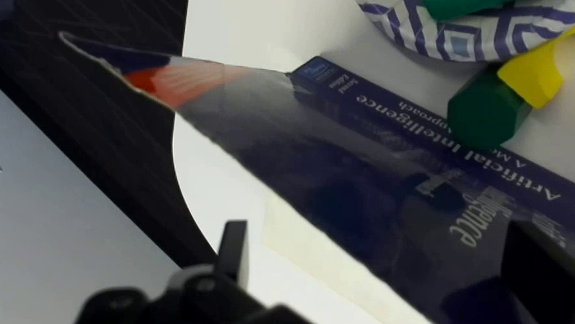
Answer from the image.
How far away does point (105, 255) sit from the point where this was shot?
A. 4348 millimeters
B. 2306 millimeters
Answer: B
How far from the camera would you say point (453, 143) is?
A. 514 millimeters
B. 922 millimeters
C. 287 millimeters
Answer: C
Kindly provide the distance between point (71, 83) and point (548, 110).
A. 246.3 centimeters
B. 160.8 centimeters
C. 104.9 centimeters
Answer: A
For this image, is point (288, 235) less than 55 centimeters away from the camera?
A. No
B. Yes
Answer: B
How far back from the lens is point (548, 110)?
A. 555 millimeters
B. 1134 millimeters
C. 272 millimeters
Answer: C
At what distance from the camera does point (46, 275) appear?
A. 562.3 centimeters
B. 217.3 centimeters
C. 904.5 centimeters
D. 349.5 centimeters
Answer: B
